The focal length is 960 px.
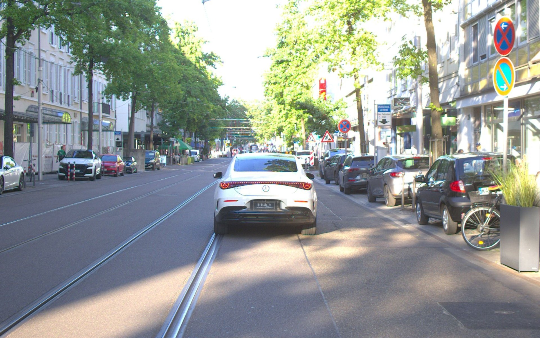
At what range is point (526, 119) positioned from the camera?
3117cm

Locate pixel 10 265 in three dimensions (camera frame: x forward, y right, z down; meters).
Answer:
(12.49, -3.34, 1.29)

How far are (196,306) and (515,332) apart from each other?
2.98 m

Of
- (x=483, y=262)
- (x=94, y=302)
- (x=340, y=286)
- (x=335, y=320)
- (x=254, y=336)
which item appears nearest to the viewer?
(x=254, y=336)

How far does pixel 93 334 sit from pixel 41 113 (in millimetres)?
54087

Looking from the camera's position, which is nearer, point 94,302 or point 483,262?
point 94,302

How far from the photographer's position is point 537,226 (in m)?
12.1

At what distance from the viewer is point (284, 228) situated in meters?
16.2

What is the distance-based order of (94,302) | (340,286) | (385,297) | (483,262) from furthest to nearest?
(483,262)
(340,286)
(385,297)
(94,302)

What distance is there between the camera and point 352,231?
60.0ft

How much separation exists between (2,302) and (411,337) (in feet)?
13.5

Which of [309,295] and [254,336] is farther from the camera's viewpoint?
[309,295]

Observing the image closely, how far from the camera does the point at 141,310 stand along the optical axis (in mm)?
8930

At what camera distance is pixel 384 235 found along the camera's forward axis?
58.6ft

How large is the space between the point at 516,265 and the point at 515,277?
1.26 ft

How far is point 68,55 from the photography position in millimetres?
71330

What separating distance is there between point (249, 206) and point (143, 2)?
25.7 m

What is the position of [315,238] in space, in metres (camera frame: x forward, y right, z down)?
(16.78, 0.82, 1.25)

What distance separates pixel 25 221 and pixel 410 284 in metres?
11.5

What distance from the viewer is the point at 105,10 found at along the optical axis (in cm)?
4002

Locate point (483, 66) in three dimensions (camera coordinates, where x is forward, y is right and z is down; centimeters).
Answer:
(3708, 828, -377)

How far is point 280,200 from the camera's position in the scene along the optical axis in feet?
52.2

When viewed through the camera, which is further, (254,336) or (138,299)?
(138,299)
